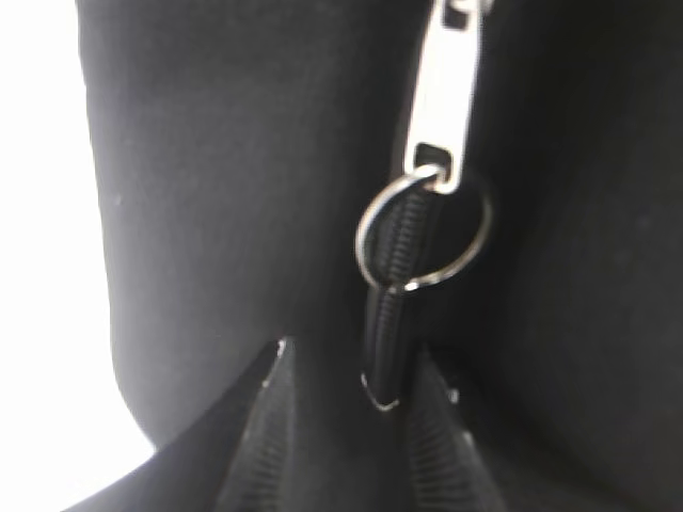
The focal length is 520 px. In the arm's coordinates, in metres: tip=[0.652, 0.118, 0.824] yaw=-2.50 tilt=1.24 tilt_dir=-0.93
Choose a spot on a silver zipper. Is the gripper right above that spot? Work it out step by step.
Silver zipper: at (423, 213)
Where the gripper would land: (351, 376)
Gap right in the image ~ 0.012 m
Gap up in the image ~ 0.004 m
Image right, in the arm's axes = (cos(yaw), sin(yaw)) = (cos(-2.50), sin(-2.50)) = (-0.801, -0.598)
Image up, in the arm's axes = (-sin(yaw), cos(yaw)) = (0.598, -0.801)
Move = gap right * image right + gap up * image up = 0.012 * (-0.801, -0.598) + 0.004 * (0.598, -0.801) = (-0.007, -0.010) m
New position = tip + move = (0.652, 0.118) + (-0.007, -0.010) = (0.645, 0.108) m
Distance to move = sqrt((-0.007)**2 + (-0.010)**2) = 0.012 m
Lined up (within 0.02 m)? 0.012 < 0.02, so yes
